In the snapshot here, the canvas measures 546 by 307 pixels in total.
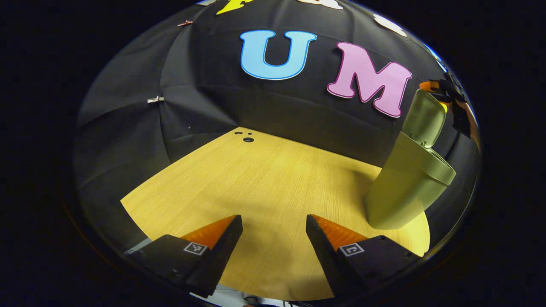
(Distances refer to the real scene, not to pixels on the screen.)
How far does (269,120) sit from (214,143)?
28.9 cm

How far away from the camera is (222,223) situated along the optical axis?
0.401 feet

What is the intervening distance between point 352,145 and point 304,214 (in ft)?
1.524

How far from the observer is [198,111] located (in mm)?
639

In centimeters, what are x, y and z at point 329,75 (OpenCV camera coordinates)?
(22.5, -37.3, 41.9)

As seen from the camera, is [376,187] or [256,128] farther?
[256,128]

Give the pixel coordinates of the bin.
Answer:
(405, 183)

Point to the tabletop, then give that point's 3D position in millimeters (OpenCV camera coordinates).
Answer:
(256,179), at (-55, 80, 432)

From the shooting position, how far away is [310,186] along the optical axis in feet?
1.456

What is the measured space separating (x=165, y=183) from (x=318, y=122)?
0.653 m

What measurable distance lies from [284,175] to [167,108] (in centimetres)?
72.6

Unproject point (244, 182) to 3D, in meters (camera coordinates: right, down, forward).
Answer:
(-0.088, 0.087, 0.410)

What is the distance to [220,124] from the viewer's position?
71.3 cm

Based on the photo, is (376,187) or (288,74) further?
(288,74)

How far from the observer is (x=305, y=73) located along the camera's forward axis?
442 mm

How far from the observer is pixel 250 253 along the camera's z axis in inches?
8.51

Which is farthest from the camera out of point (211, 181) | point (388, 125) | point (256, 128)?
point (256, 128)

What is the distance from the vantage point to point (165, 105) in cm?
52.1

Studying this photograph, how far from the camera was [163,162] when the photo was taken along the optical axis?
0.637 m
